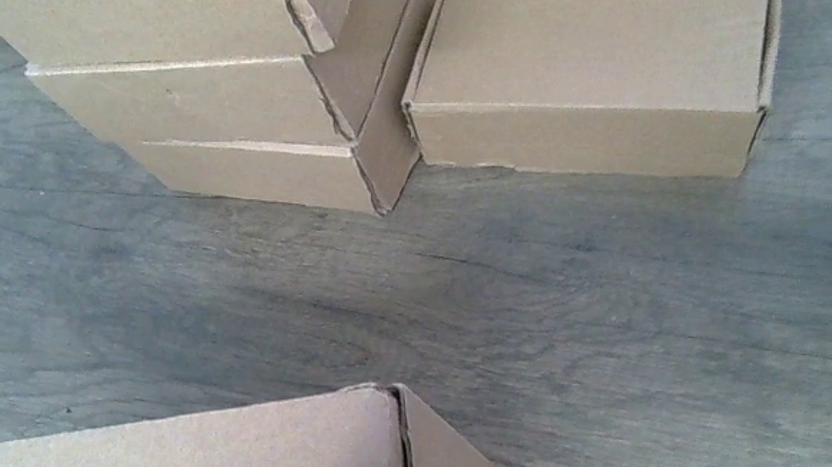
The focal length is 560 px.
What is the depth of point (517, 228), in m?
0.326
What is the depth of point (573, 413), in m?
0.279
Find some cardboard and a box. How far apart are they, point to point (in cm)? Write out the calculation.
Cardboard: pixel (73, 16), depth ≈ 26.2 cm
Box: pixel (609, 73), depth ≈ 28.4 cm
Difference in the image plane ≈ 26.3 cm
Depth difference = 28.4 − 26.2 = 2.2 cm
Total distance = √(difference in the image plane² + depth difference²) = √(26.3² + 2.2²) = 26.4 cm
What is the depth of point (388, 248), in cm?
34.8
